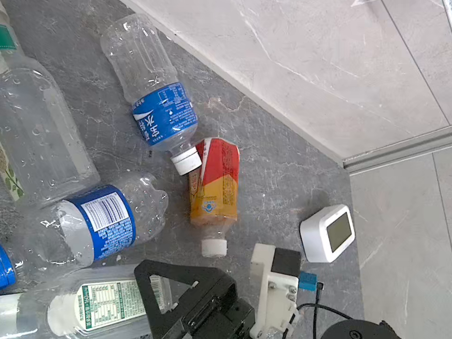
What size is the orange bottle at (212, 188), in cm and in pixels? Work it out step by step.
Physical size ≈ 13.4 cm
Edges: (211, 256), (214, 137)
Size in pixels = √((214 − 211)² + (256 − 137)²) = 119 px
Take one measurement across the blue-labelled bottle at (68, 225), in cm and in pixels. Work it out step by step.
Physical size ≈ 5.2 cm
Edges: (58, 202), (85, 266)
Size in pixels = √((85 − 58)² + (266 − 202)²) = 69 px
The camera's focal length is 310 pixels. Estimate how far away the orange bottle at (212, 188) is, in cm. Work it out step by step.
Distance from the camera = focal length × physical size / size in pixels = 310 × 13.4 / 119 = 34.9 cm
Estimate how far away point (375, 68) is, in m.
0.536
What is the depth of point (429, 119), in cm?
67.5
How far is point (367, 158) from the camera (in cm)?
81.1
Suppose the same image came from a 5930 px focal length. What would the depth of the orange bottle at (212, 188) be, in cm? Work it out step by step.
Distance from the camera = focal length × physical size / size in pixels = 5930 × 13.4 / 119 = 667.7 cm
